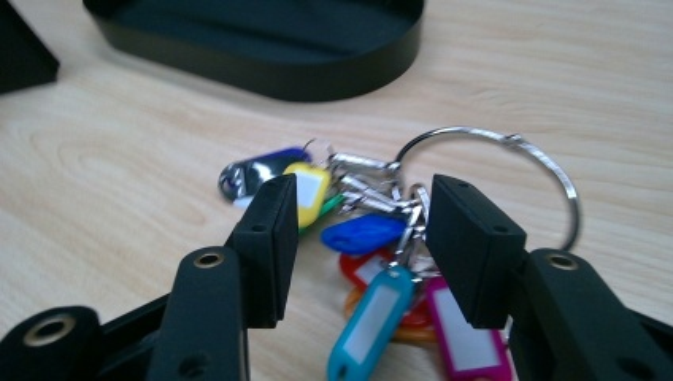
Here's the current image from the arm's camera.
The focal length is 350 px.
Depth comparison between the spot at pixel (x=508, y=124) and the spot at pixel (x=88, y=53): which is farther? Answer in a sentence. -> Between the spot at pixel (x=508, y=124) and the spot at pixel (x=88, y=53), the greater distance from the camera belongs to the spot at pixel (x=88, y=53).
Tell me how far it is between the spot at pixel (x=19, y=235) and the spot at pixel (x=102, y=115). In m, please. Answer in a sentence. -> The spot at pixel (x=19, y=235) and the spot at pixel (x=102, y=115) sit about 0.094m from each other.
Tell me the distance from the viewpoint to the spot at pixel (x=102, y=115). In m, please. Answer in a sentence. -> The camera's distance to the spot at pixel (x=102, y=115) comes out to 0.233m.
Need depth of the spot at pixel (x=19, y=235) from the camera. In m, please. Answer in a sentence. -> The camera sees the spot at pixel (x=19, y=235) at a depth of 0.176m.
is the camera less than 0.1m away from the spot at pixel (x=64, y=246) -> Nope.
Distance between the spot at pixel (x=508, y=124) and the spot at pixel (x=64, y=246) please
In m, please. Answer in a sentence. -> As the crow flies, the spot at pixel (x=508, y=124) to the spot at pixel (x=64, y=246) is 0.246m.
how far away is the spot at pixel (x=500, y=219) from the camera in this shot
In m, please. Answer in a sentence. -> From the viewpoint of this photo, the spot at pixel (x=500, y=219) is 0.077m away.
